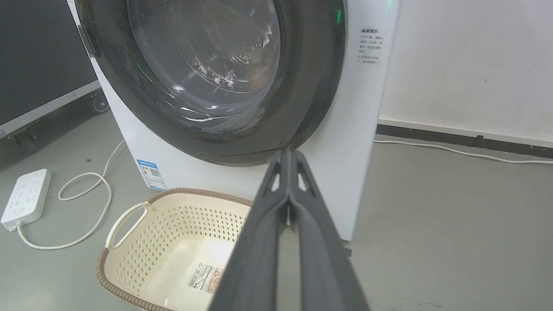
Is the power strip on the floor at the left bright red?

No, it's white.

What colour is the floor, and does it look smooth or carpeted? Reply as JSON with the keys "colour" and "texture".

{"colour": "grey", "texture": "smooth"}

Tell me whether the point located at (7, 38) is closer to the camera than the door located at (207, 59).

No.

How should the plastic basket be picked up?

Grip it by its handle or rim.

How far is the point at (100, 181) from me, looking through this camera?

About 87.1 centimetres.

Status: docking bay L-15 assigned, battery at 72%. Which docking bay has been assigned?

The assigned docking bay is L-15.

